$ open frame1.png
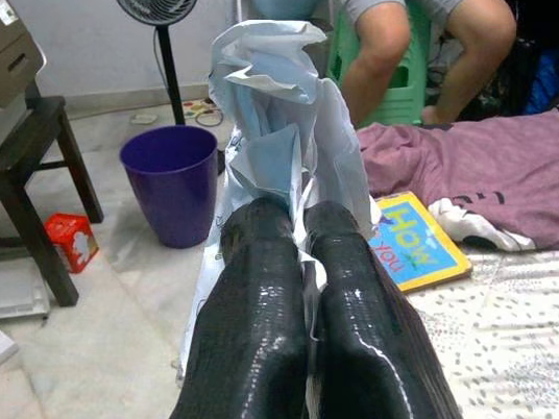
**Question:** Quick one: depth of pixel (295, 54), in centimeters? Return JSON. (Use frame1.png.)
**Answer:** {"value_cm": 9.4}

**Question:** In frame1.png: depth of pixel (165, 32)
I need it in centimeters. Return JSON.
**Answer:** {"value_cm": 127.5}

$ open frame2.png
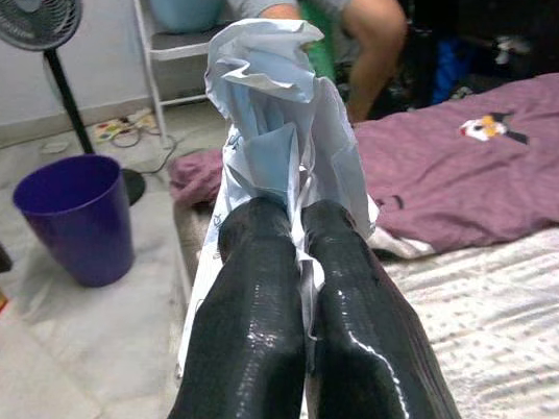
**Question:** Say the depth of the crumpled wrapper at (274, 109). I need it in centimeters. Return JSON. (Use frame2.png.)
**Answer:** {"value_cm": 9.7}

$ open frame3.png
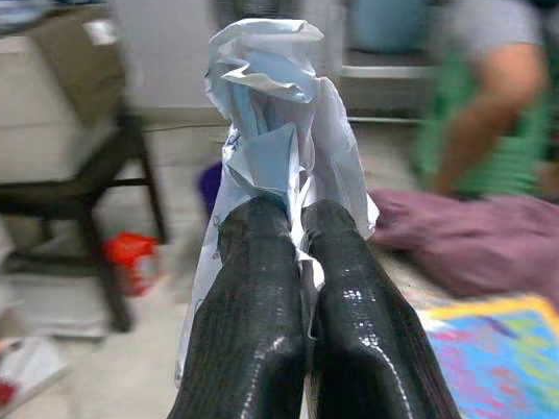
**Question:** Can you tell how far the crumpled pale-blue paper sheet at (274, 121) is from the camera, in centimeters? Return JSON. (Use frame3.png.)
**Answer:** {"value_cm": 9.4}

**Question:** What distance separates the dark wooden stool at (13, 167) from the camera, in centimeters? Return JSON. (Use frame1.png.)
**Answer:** {"value_cm": 83.3}

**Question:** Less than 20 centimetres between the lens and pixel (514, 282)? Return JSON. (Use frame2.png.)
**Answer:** {"value": false}

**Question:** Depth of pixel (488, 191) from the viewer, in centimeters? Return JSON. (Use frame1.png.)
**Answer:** {"value_cm": 70.8}

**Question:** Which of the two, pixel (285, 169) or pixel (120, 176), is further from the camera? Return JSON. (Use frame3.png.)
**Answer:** {"value": "pixel (120, 176)"}

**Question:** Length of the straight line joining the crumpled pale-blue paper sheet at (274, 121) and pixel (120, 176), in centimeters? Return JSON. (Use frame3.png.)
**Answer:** {"value_cm": 89.3}

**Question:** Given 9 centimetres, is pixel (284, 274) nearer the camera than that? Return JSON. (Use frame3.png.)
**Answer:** {"value": true}

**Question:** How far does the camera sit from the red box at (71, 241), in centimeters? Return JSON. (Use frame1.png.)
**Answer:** {"value_cm": 108.6}

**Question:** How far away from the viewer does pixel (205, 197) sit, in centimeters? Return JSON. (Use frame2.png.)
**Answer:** {"value_cm": 68.2}

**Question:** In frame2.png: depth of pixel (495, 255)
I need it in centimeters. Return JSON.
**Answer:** {"value_cm": 59.7}

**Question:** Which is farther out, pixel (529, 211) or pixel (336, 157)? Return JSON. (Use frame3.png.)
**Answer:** {"value": "pixel (529, 211)"}

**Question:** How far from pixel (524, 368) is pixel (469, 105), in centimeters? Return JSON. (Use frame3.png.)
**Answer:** {"value_cm": 68.6}

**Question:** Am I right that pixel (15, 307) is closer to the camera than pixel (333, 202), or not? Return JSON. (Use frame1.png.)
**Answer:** {"value": false}

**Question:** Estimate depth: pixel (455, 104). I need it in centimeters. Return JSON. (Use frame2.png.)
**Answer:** {"value_cm": 94.4}

